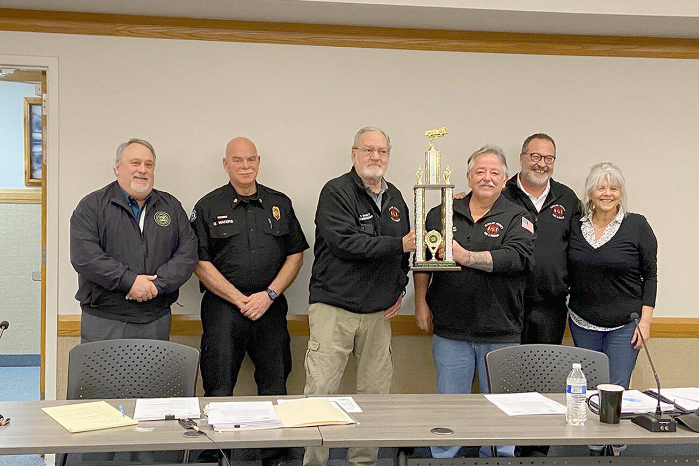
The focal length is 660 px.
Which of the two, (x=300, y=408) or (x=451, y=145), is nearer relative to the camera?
(x=300, y=408)

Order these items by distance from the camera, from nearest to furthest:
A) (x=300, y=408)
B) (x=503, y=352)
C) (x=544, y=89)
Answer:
(x=300, y=408) → (x=503, y=352) → (x=544, y=89)

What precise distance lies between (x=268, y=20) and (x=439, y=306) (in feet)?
6.37

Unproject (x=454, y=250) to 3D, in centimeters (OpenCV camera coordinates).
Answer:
(50, 9, 314)

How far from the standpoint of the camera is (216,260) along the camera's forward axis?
3584mm

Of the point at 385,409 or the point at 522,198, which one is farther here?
the point at 522,198

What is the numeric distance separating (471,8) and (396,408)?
7.51 ft

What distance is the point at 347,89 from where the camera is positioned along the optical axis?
401 centimetres

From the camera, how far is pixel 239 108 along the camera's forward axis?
3930 millimetres

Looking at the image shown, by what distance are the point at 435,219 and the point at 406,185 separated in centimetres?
67

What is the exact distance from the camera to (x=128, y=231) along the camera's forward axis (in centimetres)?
333

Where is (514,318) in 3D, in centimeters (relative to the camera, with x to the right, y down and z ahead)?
(84, 44, 337)

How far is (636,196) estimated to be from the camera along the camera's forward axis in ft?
13.8

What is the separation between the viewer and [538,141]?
377 cm

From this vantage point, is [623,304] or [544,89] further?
[544,89]

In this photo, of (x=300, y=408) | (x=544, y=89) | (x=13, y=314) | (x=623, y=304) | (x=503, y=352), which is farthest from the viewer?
(x=13, y=314)

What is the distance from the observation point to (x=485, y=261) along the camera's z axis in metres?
3.17

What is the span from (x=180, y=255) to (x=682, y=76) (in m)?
3.29

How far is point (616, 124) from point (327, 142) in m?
1.84

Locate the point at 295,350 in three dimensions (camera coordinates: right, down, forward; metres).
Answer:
(-0.32, 0.70, 3.94)

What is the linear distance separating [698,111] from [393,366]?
257 cm

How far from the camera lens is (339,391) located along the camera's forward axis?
3900 millimetres

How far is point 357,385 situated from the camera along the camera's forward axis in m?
3.53
